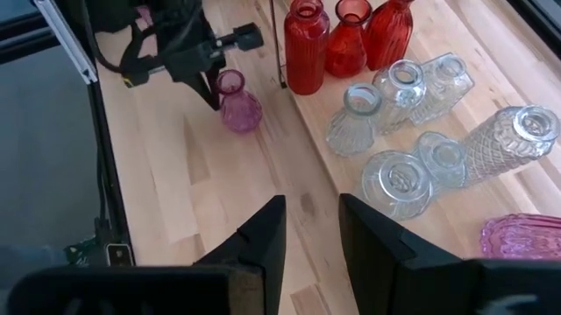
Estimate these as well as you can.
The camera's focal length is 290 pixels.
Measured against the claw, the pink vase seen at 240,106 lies left.
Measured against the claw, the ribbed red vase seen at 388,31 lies right.
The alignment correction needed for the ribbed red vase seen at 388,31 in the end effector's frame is 5.0 in to the right and 3.2 in up.
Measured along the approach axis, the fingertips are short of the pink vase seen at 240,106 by 11.8 in.
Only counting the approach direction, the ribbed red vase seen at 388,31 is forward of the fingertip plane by 12.5 in.
